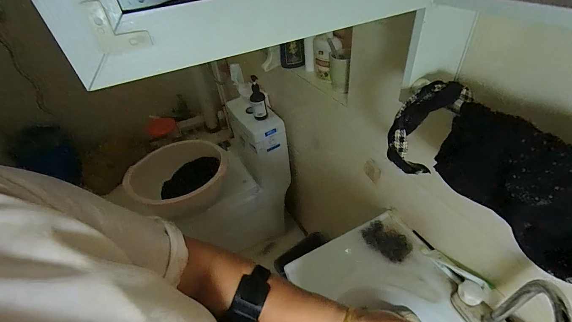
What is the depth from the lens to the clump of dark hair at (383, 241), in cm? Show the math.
Opposite edges: (364, 228), (406, 257)
Actual span across the view ≈ 12.3 cm
Span in the image = √((406 − 364)² + (257 − 228)²) = 51 px
Focal length ≈ 270 px
Distance = focal length × actual span ÷ span in the image = 270 × 12.3 ÷ 51 = 65.1 cm
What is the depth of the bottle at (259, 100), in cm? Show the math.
Opposite edges: (254, 75), (260, 120)
Actual span across the view ≈ 18.6 cm
Span in the image = √((260 − 254)² + (120 − 75)²) = 45 px
Distance = focal length × actual span ÷ span in the image = 270 × 18.6 ÷ 45 = 111.6 cm
